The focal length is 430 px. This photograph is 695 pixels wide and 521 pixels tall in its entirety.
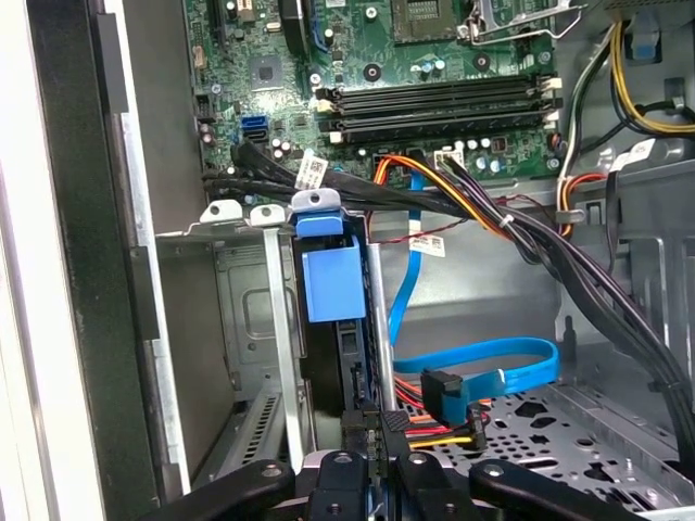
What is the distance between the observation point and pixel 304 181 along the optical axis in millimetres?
228

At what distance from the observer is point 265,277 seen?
0.31 metres

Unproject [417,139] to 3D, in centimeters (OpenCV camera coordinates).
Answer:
(4.9, -8.5, 29.1)

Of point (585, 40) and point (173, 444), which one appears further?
point (585, 40)

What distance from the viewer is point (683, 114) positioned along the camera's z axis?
0.31 metres

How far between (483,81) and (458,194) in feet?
0.33

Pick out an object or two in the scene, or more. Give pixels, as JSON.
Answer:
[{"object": "blue flat cable", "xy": [529, 377]}]

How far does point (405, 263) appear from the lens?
32.0cm

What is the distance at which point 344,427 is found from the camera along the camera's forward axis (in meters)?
0.14

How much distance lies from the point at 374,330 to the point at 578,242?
17.4 centimetres

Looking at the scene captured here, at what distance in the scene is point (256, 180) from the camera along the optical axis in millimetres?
247

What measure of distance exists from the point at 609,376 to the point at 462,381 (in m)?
0.17

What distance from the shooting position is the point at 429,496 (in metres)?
0.09

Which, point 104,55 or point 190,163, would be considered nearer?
point 104,55

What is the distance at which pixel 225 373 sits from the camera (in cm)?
29.6

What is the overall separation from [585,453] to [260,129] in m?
0.27

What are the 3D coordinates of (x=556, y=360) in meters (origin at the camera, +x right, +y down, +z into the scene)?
(0.083, 0.038, 0.168)

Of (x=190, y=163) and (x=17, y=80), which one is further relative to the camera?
(x=17, y=80)
